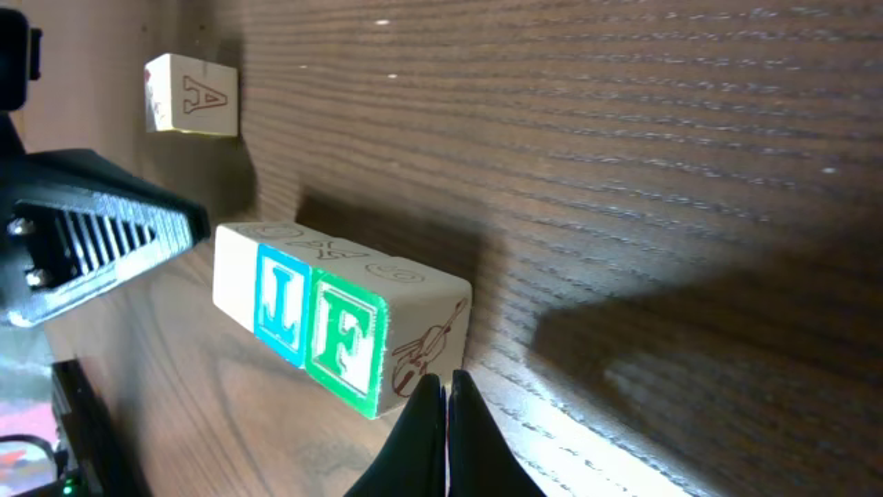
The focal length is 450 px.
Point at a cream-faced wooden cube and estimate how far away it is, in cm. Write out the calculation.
Position in the image: (191, 84)
Edges: (191, 58), (191, 131)
Apparent size = 131 - 58 = 73 px
Physical size ≈ 3.0 cm
Distance from the camera = focal length · physical size / apparent size = 450 · 3.0 / 73 = 18.5 cm
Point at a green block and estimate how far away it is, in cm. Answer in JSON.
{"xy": [348, 323], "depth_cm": 10.4}
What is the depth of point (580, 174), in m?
0.097
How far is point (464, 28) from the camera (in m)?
0.115
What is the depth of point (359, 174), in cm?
14.7
